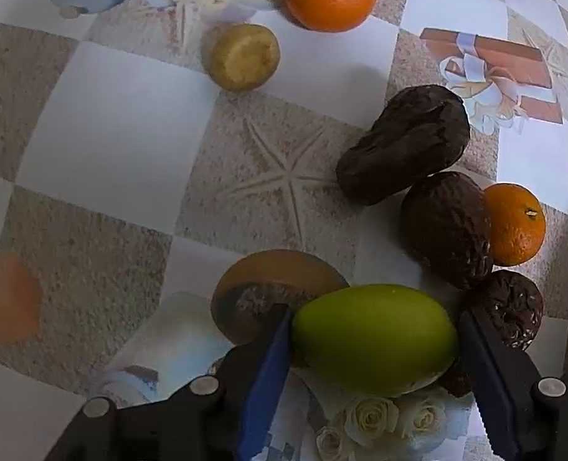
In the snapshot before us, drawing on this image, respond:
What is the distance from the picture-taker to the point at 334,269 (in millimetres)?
138

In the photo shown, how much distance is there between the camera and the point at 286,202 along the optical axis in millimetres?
138

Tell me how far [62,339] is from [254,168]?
0.09 m

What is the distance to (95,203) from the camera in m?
0.12

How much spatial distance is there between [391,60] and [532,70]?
100 millimetres

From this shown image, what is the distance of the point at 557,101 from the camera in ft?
0.59

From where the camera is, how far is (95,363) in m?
0.11

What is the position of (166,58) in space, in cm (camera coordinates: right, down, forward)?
(-4.9, -6.5, 13.5)

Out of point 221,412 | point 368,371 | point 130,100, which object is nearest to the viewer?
point 221,412

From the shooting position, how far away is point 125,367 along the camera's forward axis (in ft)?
0.38

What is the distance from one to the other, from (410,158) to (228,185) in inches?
2.50

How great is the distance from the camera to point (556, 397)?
0.06 metres

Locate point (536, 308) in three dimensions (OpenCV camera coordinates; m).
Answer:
(0.096, 0.032, 0.123)

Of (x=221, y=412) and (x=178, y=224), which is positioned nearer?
(x=221, y=412)

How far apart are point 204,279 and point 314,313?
3.9 cm

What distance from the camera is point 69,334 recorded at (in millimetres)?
113

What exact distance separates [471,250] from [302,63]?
0.10m

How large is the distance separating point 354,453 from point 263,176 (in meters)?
0.11

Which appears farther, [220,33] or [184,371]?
[220,33]

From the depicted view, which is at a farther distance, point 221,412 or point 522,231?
point 522,231

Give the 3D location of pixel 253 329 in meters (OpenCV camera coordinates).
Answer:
(-0.011, 0.034, 0.129)

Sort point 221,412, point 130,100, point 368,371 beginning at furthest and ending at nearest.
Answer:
point 130,100, point 368,371, point 221,412

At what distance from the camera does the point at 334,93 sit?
0.15m
